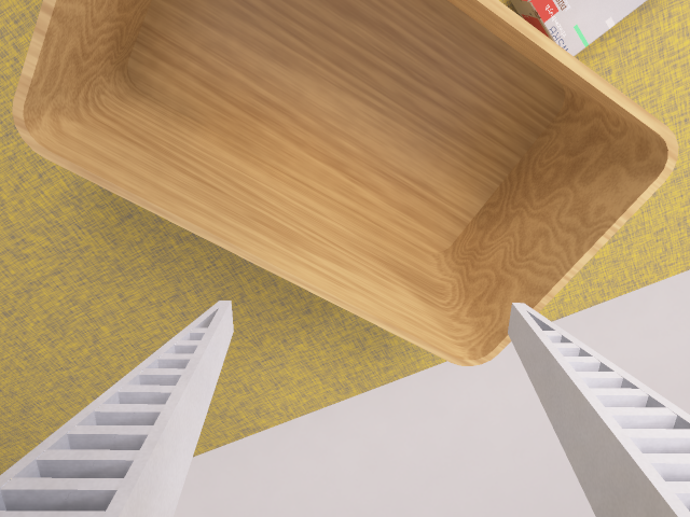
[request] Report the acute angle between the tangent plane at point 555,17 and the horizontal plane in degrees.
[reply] 0°
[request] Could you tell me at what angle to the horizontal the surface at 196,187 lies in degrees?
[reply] 90°
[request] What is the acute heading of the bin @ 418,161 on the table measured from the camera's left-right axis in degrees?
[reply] 31°
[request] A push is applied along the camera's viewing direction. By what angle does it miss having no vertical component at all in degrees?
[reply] 61°
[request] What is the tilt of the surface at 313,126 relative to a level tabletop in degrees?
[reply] 0°
